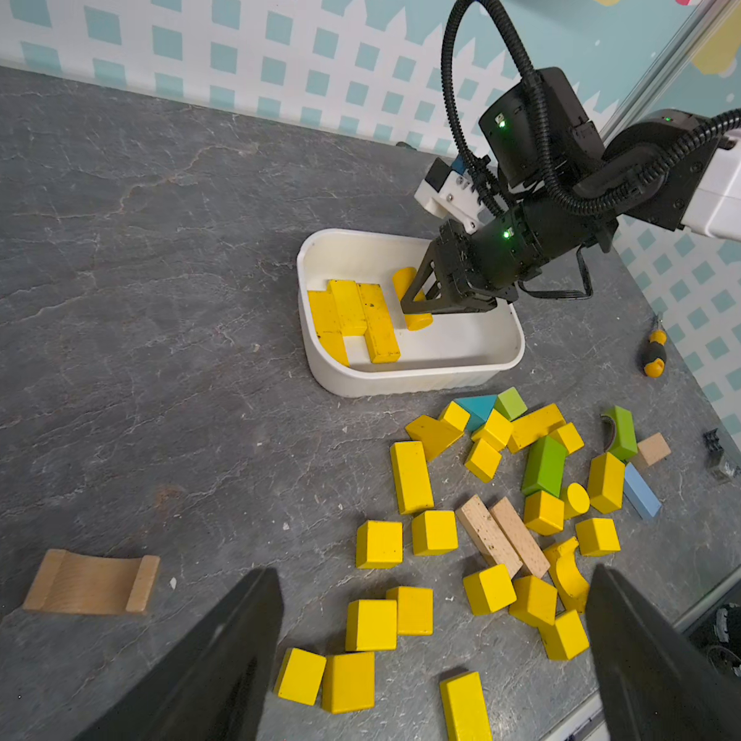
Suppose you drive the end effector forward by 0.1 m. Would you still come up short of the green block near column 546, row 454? Yep.
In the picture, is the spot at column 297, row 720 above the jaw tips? Nope.
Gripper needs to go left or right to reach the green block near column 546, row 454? right
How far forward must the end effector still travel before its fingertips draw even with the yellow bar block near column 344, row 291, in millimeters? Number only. 374
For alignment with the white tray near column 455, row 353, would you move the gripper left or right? right
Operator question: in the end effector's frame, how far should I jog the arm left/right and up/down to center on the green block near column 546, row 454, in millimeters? 129 right / 202 down
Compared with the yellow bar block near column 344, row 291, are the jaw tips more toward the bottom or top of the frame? Bottom.
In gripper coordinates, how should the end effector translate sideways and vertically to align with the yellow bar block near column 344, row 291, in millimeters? 92 left / 53 down
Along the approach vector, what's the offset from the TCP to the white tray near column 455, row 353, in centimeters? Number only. 38.8
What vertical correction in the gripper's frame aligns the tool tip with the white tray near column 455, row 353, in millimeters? 131 down
